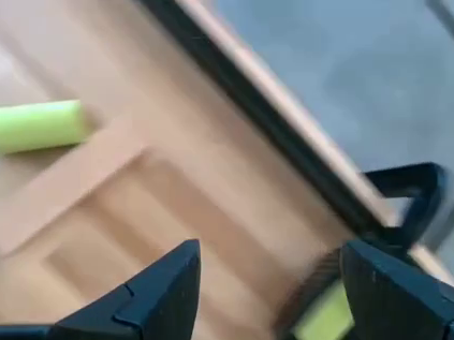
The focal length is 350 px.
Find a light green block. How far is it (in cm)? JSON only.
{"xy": [24, 128], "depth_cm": 22.1}
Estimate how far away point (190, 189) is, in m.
0.27
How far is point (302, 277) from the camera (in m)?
0.30
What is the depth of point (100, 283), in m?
0.25
